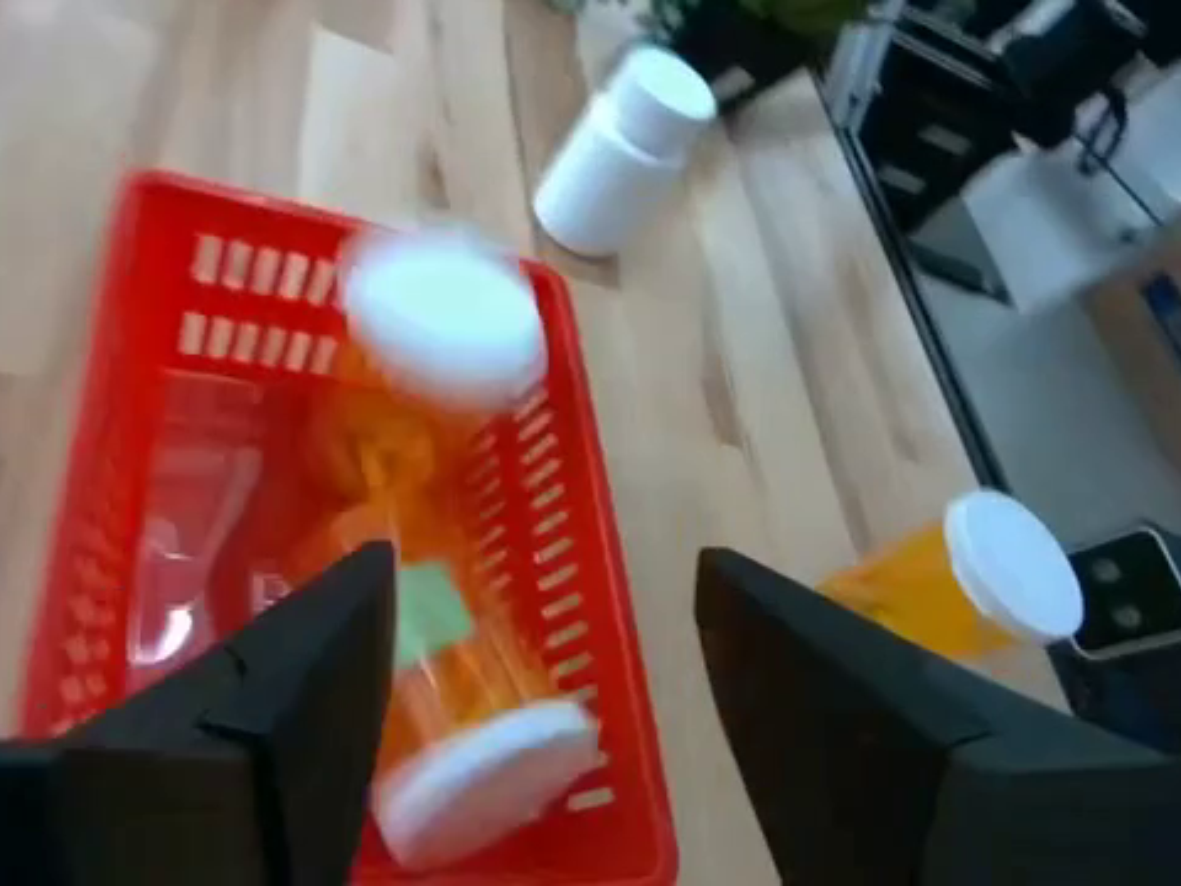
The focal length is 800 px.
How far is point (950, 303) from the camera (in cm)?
240.3
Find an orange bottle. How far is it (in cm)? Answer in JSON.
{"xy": [488, 739], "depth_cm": 14.1}
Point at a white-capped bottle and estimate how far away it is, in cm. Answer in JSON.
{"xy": [613, 173], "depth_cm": 28.9}
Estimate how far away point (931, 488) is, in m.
0.344
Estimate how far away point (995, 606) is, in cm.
22.0
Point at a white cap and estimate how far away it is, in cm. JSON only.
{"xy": [1007, 554], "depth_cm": 23.0}
